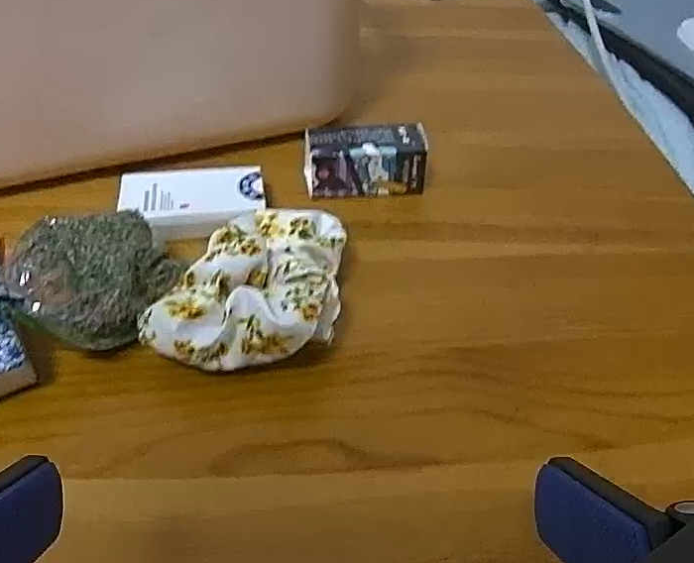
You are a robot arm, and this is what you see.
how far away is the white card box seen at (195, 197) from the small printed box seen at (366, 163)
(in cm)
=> 6.9 cm
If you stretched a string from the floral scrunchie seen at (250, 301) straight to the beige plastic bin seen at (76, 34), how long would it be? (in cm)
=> 13.2 cm
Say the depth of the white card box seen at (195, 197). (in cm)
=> 27.9 cm
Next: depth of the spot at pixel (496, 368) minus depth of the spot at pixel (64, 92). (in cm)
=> -3.7 cm
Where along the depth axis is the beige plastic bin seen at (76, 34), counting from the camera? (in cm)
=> 25.9 cm
